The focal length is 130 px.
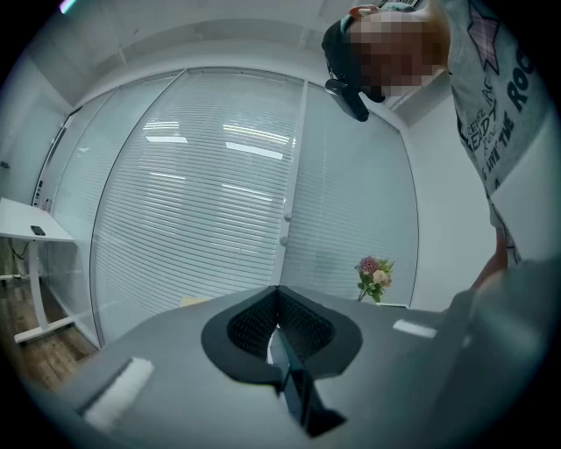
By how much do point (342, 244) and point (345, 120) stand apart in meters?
0.891

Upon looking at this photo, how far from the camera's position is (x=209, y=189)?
54.7 cm

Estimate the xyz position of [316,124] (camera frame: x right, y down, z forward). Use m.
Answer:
(0.244, -0.623, 0.712)

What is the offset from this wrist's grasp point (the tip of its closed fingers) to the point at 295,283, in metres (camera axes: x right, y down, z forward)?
(0.071, 0.224, 0.458)

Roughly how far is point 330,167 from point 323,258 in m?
0.488

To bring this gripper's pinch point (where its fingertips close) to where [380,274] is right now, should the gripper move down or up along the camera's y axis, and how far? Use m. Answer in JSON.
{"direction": "down", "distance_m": 0.113}

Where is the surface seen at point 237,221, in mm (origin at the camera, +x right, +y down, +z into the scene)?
(-174, -6, 553)

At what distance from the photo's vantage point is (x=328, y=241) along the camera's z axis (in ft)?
2.032

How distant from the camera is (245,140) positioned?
60.8 centimetres

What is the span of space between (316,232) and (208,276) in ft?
1.715

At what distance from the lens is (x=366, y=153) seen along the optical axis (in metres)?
0.749

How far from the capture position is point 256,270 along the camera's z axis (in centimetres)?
54.1

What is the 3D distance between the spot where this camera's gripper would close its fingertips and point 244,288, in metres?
0.495

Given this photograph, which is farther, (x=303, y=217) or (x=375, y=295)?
(x=303, y=217)

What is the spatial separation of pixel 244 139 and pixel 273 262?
622 mm

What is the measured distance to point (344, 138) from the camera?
0.734 meters

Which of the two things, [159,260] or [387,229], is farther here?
[387,229]

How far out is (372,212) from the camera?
68.9cm

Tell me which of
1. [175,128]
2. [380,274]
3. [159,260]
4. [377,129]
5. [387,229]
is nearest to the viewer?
[380,274]

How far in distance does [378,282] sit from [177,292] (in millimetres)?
790

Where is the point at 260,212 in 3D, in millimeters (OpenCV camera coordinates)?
(-78, -45, 575)

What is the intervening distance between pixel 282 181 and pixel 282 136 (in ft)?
0.925

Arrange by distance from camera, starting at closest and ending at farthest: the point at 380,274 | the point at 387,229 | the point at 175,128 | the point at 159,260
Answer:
the point at 380,274
the point at 159,260
the point at 175,128
the point at 387,229

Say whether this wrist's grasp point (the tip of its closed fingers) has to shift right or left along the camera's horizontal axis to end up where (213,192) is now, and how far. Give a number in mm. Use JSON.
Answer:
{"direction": "left", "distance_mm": 298}

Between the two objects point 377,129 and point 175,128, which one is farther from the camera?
point 377,129

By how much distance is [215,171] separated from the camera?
1.841 ft

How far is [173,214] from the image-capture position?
50.5 cm
